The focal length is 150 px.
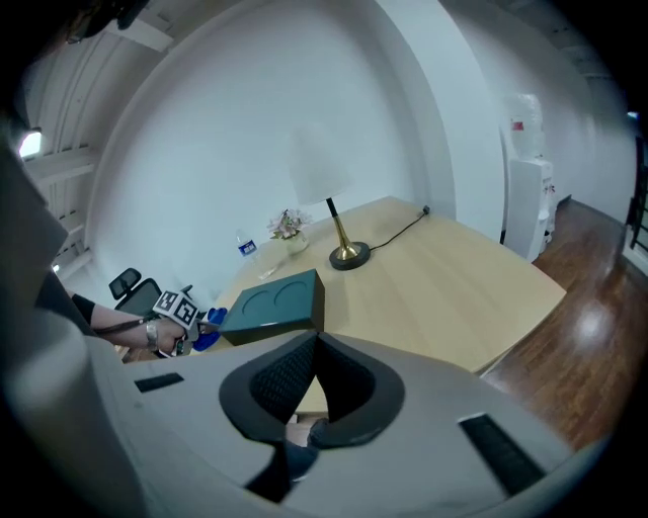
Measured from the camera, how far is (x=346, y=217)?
867 millimetres

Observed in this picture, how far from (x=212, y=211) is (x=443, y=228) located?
139.5 centimetres

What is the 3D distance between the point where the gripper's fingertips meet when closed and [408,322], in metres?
0.210

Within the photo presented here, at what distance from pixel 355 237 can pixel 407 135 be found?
0.850 meters

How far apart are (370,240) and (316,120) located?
0.831 m

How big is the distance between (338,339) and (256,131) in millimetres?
1182

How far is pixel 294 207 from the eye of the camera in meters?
1.002

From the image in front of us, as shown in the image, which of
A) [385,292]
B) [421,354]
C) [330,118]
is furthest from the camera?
[330,118]

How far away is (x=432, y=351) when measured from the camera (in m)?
0.170

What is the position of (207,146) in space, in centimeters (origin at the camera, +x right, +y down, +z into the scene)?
(-81.4, -78.9, 79.7)

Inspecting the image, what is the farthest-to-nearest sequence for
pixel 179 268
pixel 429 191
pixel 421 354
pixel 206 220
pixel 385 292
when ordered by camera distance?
pixel 179 268, pixel 206 220, pixel 429 191, pixel 385 292, pixel 421 354

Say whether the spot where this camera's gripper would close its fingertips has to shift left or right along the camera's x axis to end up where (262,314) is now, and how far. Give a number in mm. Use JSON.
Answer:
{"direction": "left", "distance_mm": 115}

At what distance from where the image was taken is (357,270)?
415 millimetres

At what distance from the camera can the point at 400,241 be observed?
448 mm

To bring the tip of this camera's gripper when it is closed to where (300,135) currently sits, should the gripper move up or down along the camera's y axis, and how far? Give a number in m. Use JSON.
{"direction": "up", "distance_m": 0.320}

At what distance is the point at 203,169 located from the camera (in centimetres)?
86.7

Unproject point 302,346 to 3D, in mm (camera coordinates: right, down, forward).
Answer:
(-11, 56, 86)

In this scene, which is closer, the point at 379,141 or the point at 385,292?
the point at 385,292

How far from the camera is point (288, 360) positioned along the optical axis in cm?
7.0

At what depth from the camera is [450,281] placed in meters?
0.251

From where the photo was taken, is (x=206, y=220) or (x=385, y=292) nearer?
(x=385, y=292)

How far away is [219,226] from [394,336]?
1299 millimetres

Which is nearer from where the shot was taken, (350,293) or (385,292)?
(385,292)

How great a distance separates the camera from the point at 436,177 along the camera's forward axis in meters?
0.768

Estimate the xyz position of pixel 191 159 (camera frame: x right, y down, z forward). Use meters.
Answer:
(-0.971, -0.731, 0.826)

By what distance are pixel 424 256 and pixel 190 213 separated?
1.534 m

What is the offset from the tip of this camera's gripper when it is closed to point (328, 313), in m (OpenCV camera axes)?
(0.025, 0.074, 0.220)
